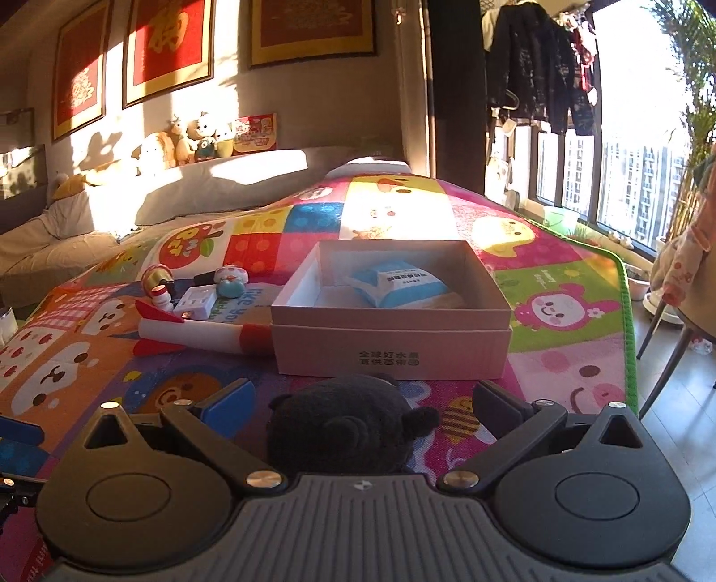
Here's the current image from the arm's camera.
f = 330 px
The spot at (645,356) or the spot at (243,198): which one is nearer the camera? Format: JSON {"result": "spot at (645,356)"}
If I drew a straight line from the spot at (563,111) to the spot at (560,331), how long would it be (meters)? Round it. Format: JSON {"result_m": 1.85}
I need the depth offset of the spot at (368,220) relative to the spot at (424,391), please. Use meters. Round it. Format: JSON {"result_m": 0.30}
Please report the distance between the lens and the spot at (560,331). Use meters. Round it. Format: JSON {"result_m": 0.32}
Give the depth of the spot at (253,426) relative to the camera. Use meters. Round it. Format: JSON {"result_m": 0.23}
How far away does the spot at (563,111) sit from the point where this was shot (meters)? Round it. Format: JSON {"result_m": 1.44}
How far apart, point to point, are the spot at (645,356) and the spot at (243,198) (meters)? Round it. Format: JSON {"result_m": 1.98}
